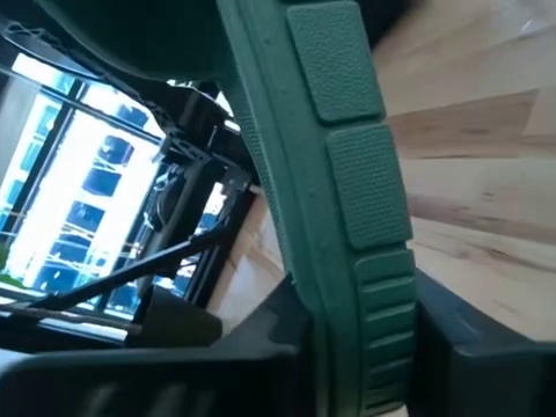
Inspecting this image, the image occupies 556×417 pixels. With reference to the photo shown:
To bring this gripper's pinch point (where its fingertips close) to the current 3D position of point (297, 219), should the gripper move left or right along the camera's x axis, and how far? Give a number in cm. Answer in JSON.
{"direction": "left", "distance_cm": 1.9}

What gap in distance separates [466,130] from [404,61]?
145mm

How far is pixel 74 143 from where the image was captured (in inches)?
131.04

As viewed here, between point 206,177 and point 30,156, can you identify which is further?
point 30,156

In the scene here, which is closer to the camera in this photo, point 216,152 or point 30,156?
point 216,152

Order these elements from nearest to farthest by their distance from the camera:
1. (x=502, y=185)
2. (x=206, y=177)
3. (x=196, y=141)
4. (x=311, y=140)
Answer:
(x=311, y=140) → (x=502, y=185) → (x=196, y=141) → (x=206, y=177)

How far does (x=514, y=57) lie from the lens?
0.742ft

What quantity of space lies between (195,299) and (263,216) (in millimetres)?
190

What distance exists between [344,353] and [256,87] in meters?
0.053

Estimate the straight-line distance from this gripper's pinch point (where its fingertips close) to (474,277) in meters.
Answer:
0.119

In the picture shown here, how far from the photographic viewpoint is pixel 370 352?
73 millimetres

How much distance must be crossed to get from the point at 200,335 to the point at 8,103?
3516 millimetres

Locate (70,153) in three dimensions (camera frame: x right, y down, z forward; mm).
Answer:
(-1718, -458, 3328)

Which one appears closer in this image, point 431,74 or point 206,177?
point 431,74

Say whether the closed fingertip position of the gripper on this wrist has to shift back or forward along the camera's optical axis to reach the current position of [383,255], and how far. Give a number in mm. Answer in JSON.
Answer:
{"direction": "back", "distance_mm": 36}

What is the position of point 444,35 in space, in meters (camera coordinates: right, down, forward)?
(0.144, -0.150, 0.311)

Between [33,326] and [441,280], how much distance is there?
0.535m

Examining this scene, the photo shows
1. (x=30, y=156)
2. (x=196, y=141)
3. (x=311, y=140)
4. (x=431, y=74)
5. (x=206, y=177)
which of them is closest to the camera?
(x=311, y=140)

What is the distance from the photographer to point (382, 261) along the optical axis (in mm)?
71

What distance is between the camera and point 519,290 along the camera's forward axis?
0.166m

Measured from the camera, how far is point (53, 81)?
3239mm

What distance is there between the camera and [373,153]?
7.0cm

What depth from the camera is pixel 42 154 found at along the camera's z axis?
328.6cm

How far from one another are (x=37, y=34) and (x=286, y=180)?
19.98 inches

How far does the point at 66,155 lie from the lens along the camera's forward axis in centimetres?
332.1

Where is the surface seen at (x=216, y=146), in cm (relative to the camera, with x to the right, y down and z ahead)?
(-9.4, -9.6, 59.6)

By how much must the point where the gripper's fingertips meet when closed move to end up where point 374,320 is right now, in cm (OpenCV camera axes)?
(-0.4, 0.3, -3.6)
